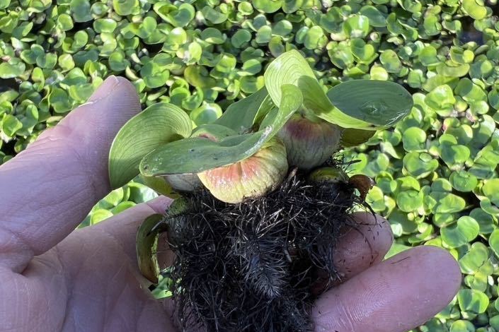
What does the glossy leaf seen at (221, 148) measure lengthwise? Round it.
Roughly 4 cm.

What distance separates the water hyacinth plant seen at (254, 208) from the camera? Round it.
Roughly 22 cm.

